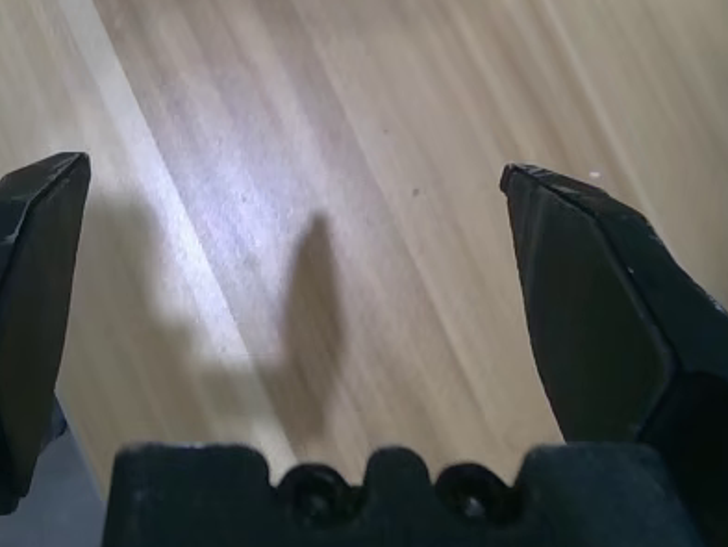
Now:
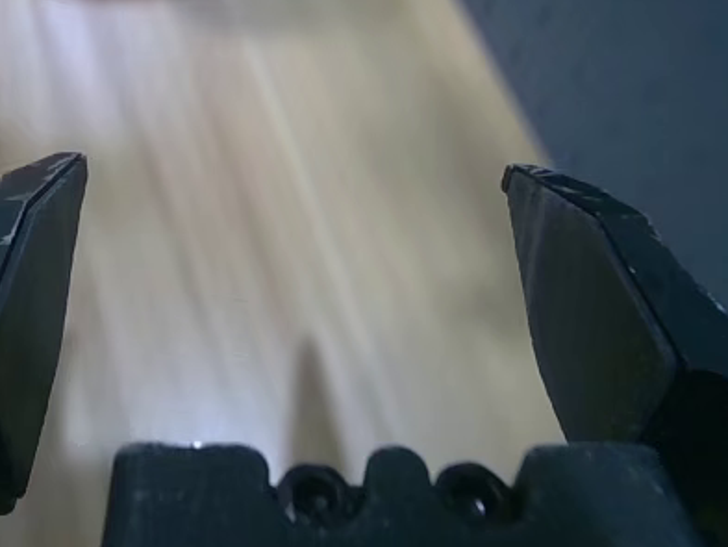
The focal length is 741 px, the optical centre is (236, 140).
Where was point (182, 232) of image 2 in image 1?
out of view
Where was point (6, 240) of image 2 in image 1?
on the gripper
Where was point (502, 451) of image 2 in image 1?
[650, 28]
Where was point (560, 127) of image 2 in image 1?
out of view
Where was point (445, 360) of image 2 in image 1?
out of view
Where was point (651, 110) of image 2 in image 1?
out of view
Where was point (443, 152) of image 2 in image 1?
out of view
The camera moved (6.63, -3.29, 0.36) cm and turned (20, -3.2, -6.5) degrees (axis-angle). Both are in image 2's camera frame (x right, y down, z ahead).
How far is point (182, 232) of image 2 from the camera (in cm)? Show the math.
Match in image 1: out of view, so can't triangulate
Depth by eye ≈ 25.5 cm
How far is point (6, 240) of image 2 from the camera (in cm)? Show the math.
Match in image 1: it moves with the camera, so can't triangulate
Depth by eye ≈ 9.6 cm
